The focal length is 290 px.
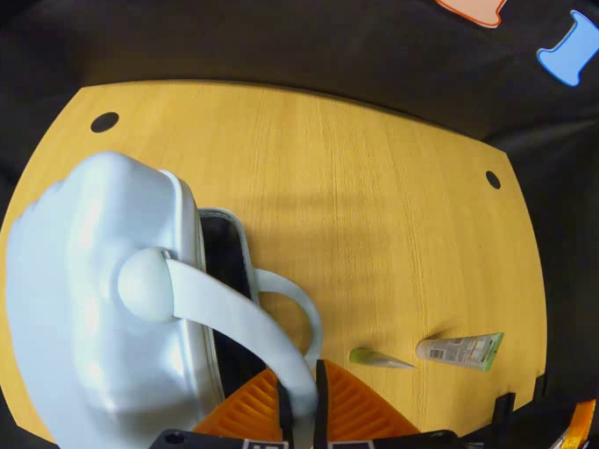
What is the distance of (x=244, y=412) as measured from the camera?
81mm

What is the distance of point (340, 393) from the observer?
0.315 ft

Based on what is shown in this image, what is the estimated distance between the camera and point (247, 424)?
0.240 feet

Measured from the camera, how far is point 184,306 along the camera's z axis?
95mm

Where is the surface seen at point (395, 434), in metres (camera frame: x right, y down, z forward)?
(0.033, 0.080, 0.065)

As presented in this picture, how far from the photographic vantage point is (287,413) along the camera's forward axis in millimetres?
82

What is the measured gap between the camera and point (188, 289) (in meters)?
0.097

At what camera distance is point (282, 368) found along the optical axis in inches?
3.95

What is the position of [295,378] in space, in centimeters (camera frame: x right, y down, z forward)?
(-0.2, 7.2, 10.0)

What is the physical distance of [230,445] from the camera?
0.180 ft

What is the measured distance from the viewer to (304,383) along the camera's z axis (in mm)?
100
